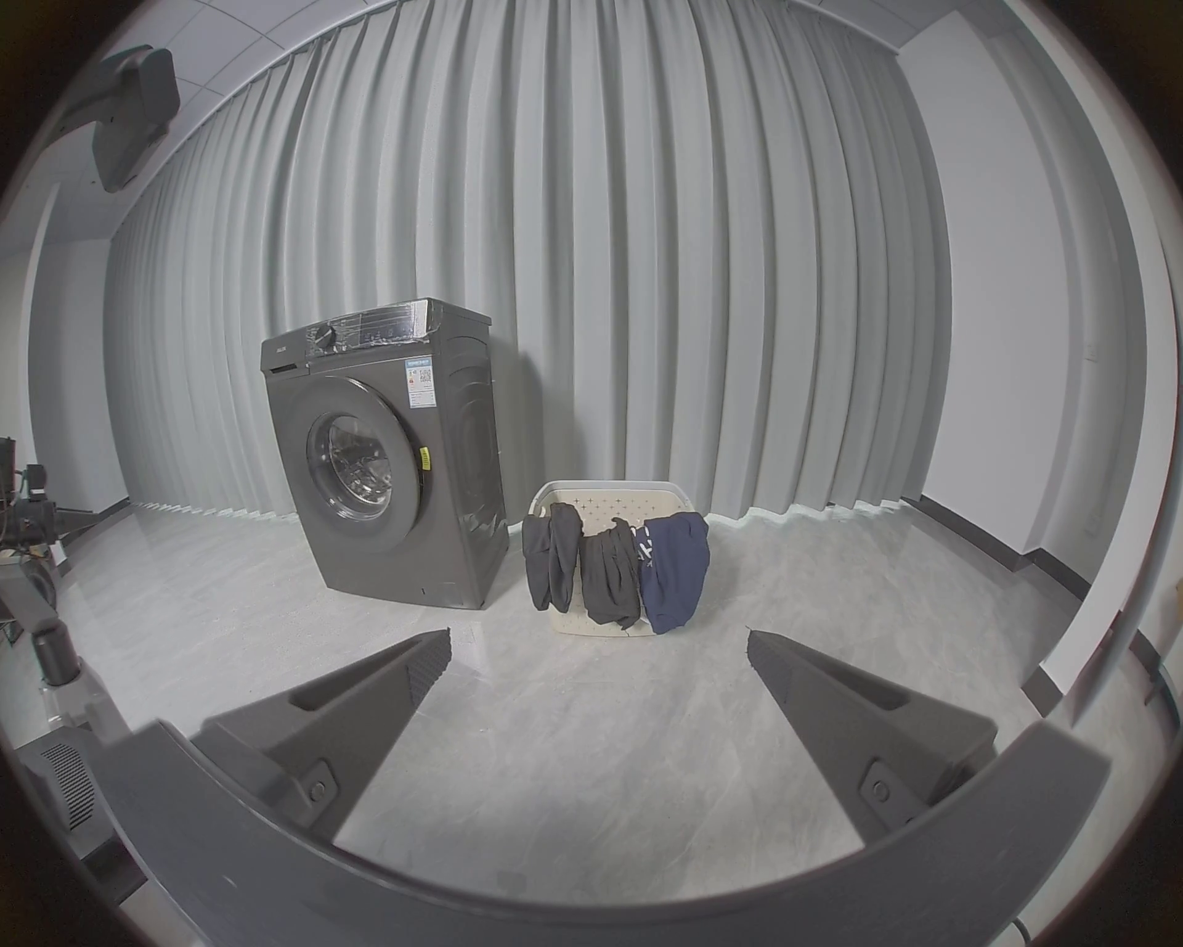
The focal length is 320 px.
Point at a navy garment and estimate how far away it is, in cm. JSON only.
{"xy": [671, 544], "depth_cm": 63.0}
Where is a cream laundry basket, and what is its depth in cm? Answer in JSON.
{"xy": [638, 501], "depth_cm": 90.2}
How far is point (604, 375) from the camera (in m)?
1.131
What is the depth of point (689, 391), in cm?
118.4
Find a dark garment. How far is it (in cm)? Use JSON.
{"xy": [605, 553], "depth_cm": 64.5}
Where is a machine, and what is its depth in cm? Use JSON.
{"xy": [379, 399], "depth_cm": 61.3}
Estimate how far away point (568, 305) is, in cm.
110.3
